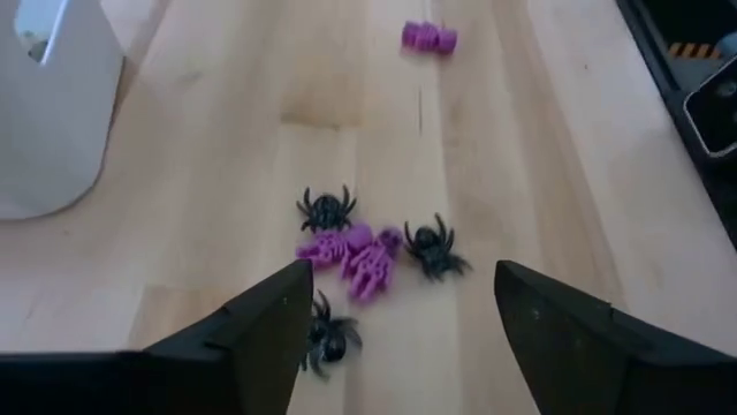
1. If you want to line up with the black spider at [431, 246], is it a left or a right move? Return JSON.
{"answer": "right"}
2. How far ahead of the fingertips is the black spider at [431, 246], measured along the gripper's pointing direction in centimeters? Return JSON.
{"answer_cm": 5.6}
